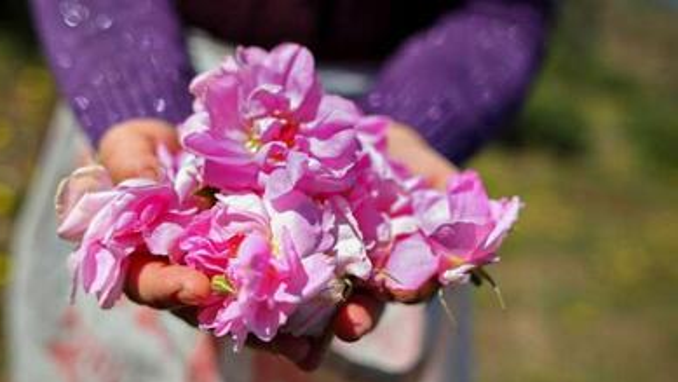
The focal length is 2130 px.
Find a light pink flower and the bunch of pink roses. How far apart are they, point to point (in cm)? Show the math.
Light pink flower: pixel (271, 124), depth ≈ 86.5 cm
Bunch of pink roses: pixel (279, 204), depth ≈ 83.9 cm
Difference across the image ≈ 3.3 cm
Depth difference = 86.5 - 83.9 = 2.6 cm
Total distance = sqrt(difference across the image^2 + depth difference^2) = sqrt(3.3^2 + 2.6^2) = 4.2 cm
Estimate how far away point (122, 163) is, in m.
0.917
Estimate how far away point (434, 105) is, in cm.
110.2
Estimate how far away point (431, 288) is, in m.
0.896
